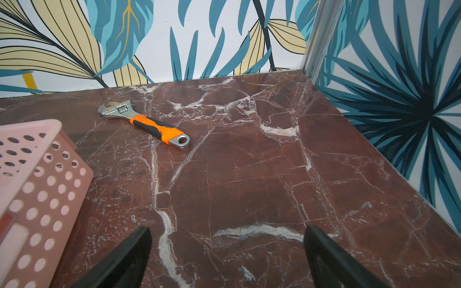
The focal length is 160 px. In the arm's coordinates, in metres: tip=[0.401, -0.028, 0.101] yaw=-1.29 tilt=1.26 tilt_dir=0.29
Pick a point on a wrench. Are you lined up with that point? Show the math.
Wrench: at (162, 131)
Where the gripper would land if lowered straight down: (228, 267)
Gap right in the image ≈ -0.104 m
Gap up in the image ≈ 0.160 m
Image right, in the arm's axes = (cos(yaw), sin(yaw)) = (cos(-1.29), sin(-1.29)) = (0.277, -0.961)
Image up, in the arm's axes = (-sin(yaw), cos(yaw)) = (0.961, 0.277)
Move = gap right × image right + gap up × image up = -0.104 × (0.277, -0.961) + 0.160 × (0.961, 0.277) = (0.125, 0.144) m
Goal = tip + move = (0.401, -0.028) + (0.125, 0.144) = (0.526, 0.116) m
Length of the move = √(0.125² + 0.144²) = 0.191 m
Lined up (within 0.02 m)? 0.191 ≥ 0.02, so no
